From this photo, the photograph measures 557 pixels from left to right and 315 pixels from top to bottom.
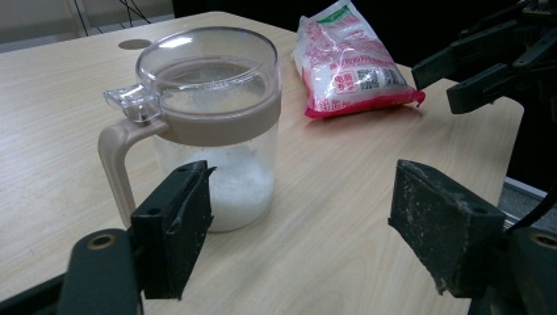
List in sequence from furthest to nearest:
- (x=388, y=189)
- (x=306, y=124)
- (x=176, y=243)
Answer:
(x=306, y=124)
(x=388, y=189)
(x=176, y=243)

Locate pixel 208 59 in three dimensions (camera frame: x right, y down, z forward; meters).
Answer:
(-0.045, -0.063, 0.183)

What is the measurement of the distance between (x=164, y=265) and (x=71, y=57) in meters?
0.454

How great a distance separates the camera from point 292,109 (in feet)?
1.080

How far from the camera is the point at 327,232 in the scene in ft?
0.659

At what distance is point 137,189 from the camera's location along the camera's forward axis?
22.2cm

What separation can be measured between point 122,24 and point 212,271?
5.506 ft

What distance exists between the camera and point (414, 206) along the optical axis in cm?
8.5

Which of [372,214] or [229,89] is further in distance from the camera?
[372,214]

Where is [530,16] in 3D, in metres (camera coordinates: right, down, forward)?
(0.201, -0.113, 0.227)

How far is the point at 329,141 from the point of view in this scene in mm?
286

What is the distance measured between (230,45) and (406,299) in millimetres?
188

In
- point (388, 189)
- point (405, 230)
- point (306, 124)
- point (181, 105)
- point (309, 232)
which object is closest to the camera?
point (405, 230)

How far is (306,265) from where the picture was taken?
0.593 ft

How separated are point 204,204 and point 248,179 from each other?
0.273ft

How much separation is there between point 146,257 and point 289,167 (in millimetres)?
190

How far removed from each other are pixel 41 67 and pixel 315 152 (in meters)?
0.374

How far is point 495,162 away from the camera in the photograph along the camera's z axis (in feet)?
0.899

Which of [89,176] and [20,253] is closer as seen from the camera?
[20,253]

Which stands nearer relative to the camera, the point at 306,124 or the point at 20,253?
the point at 20,253

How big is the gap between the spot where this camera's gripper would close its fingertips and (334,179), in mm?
136

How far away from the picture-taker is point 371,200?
227mm

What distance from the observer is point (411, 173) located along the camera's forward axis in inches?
3.40

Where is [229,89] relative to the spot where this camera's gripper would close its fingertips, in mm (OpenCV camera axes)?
(-33, -40, 22)

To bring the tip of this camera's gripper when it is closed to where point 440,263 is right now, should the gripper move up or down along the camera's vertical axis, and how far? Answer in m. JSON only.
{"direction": "down", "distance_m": 0.020}

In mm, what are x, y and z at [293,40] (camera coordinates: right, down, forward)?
(27, -214, 516)

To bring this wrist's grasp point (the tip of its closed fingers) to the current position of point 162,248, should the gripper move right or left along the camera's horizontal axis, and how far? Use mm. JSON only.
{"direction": "left", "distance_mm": 37}
